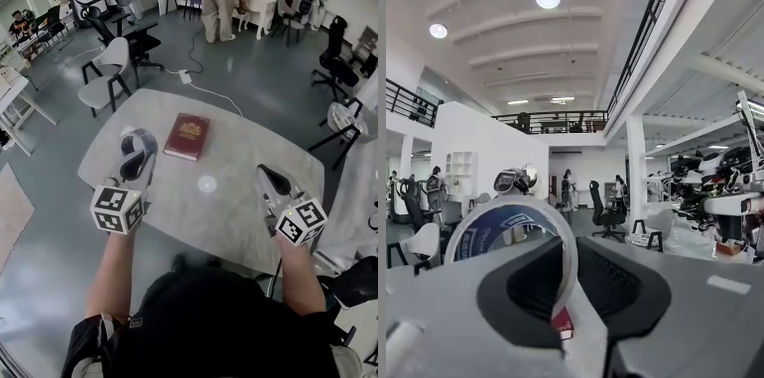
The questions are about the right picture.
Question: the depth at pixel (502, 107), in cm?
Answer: approx. 793.1 cm

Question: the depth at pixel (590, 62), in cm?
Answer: approx. 511.4 cm

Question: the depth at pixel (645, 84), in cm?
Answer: approx. 176.8 cm

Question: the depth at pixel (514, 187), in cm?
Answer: approx. 222.3 cm

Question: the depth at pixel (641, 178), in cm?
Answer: approx. 270.8 cm

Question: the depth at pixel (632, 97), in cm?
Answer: approx. 229.9 cm

